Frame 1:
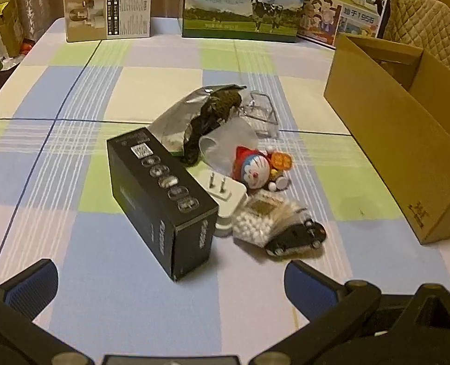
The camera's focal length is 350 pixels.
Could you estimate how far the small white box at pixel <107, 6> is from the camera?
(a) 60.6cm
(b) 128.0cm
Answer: (a)
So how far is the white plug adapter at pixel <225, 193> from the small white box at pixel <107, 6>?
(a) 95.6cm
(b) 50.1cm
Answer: (b)
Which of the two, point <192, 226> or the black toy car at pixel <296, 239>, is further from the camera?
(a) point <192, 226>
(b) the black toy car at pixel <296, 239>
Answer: (b)
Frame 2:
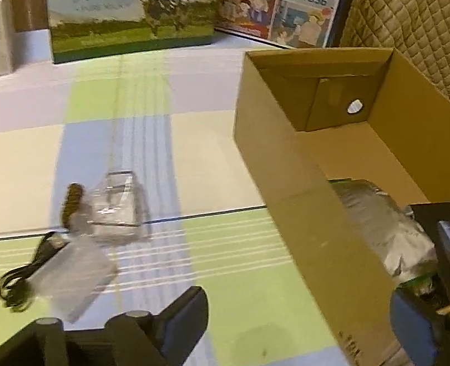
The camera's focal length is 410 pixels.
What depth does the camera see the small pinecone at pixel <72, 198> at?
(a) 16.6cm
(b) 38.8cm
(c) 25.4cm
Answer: (b)
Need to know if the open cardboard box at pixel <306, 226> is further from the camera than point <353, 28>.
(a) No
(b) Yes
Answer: (a)
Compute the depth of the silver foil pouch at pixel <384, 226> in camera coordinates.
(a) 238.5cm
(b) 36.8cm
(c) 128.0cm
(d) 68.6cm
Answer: (b)
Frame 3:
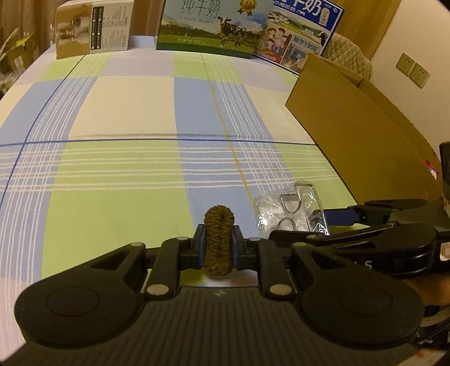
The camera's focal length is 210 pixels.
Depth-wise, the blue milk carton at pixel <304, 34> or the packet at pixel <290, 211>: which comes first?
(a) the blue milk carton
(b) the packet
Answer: (b)
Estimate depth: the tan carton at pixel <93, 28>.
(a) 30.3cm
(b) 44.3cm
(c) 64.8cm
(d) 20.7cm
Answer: (a)
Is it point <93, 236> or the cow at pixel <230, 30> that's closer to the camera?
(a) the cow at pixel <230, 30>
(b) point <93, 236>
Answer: (b)
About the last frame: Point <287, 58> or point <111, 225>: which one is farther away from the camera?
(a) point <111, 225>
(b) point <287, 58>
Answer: (b)
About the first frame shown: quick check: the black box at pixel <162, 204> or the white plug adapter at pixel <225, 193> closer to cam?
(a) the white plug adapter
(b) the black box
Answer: (b)
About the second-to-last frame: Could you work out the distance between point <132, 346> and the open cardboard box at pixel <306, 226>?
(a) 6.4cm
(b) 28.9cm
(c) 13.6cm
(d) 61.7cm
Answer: (b)
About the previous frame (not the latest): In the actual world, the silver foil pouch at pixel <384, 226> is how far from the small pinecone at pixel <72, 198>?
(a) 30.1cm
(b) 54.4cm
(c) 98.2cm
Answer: (a)
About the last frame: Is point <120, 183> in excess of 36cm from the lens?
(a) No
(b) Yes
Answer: (a)
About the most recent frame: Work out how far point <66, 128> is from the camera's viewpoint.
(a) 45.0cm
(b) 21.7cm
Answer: (b)
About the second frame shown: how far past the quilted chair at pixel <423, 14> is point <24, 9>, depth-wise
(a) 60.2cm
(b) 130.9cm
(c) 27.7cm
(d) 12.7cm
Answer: (a)
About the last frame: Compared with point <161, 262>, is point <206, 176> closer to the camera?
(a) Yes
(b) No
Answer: (b)
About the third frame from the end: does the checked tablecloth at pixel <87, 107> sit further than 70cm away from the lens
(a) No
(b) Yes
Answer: (a)
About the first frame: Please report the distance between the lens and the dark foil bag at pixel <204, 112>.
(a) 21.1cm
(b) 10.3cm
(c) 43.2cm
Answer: (c)
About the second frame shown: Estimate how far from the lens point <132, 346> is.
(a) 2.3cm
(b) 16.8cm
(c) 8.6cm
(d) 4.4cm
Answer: (c)
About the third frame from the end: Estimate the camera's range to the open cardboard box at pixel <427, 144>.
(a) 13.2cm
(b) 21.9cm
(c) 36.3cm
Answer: (c)
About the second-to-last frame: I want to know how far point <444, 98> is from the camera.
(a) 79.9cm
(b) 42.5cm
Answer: (b)
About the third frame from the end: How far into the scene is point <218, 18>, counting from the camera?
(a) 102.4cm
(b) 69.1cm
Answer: (b)
